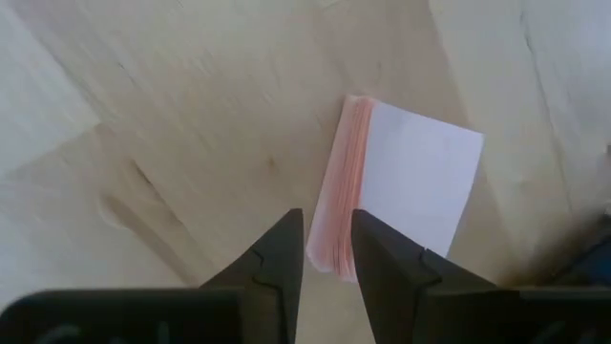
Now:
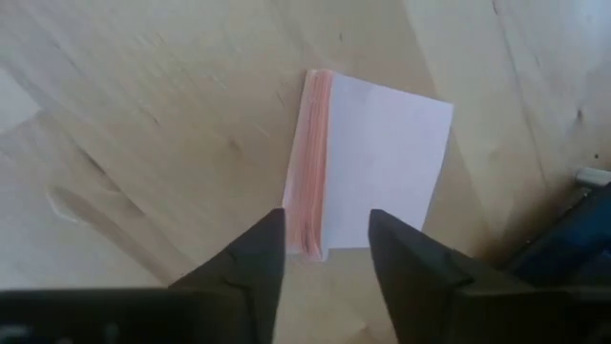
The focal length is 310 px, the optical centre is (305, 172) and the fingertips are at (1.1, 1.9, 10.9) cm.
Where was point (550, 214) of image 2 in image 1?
[576, 248]
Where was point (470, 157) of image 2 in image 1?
[498, 185]
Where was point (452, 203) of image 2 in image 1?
[479, 230]
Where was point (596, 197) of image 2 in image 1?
out of view
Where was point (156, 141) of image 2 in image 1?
[200, 156]
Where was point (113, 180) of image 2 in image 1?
[157, 190]
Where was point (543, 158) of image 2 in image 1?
[571, 191]
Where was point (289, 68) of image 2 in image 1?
[329, 93]
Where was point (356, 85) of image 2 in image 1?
[393, 113]
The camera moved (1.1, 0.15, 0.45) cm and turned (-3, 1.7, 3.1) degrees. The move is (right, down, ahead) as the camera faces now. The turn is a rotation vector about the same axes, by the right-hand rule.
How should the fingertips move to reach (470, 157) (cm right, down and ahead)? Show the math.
In image 1: (498, 185)
Lens distortion: small
Corrected for the turn = (498, 185) rotated by (3, -1.7, -3.1) degrees = (485, 159)
Shift in x = 485 - 470 = 15 px
Pixels from centre = 485 - 305 = 180 px
Depth = (focal length * move right - pixels from centre * move ahead) / shift = (310 * 1.1 - 180 * 0.45) / 15 = (341 - 81) / 15 = 260 / 15 = 17.3 cm
Right of the camera = (x - centre x) * depth / focal length = (470 - 305) * 17.3 / 310 = 9.2 cm
Down from the camera = (y - centre y) * depth / focal length = (157 - 172) * 17.3 / 310 = -0.8 cm
From the fingertips = (right, down, depth) - fingertips = (9.2, -0.8, 17.3) - (1.1, 1.9, 10.9) = (8.1, -2.7, 6.4) cm
Would closing now pinch that exact spot? no
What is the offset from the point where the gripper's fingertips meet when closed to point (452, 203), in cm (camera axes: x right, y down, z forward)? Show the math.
In image 1: (479, 230)
Lens distortion: small
Corrected for the turn = (479, 230) rotated by (3, -1.7, -3.1) degrees = (468, 204)
Shift in x = 468 - 452 = 16 px
Pixels from centre = 468 - 305 = 163 px
Depth = (focal length * move right - pixels from centre * move ahead) / shift = (310 * 1.1 - 163 * 0.45) / 16 = (341 - 73.35) / 16 = 267.65 / 16 = 16.7 cm
Right of the camera = (x - centre x) * depth / focal length = (452 - 305) * 16.7 / 310 = 7.9 cm
Down from the camera = (y - centre y) * depth / focal length = (203 - 172) * 16.7 / 310 = 1.7 cm
From the fingertips = (right, down, depth) - fingertips = (7.9, 1.7, 16.7) - (1.1, 1.9, 10.9) = (6.8, -0.2, 5.8) cm
Would closing now pinch that exact spot? no
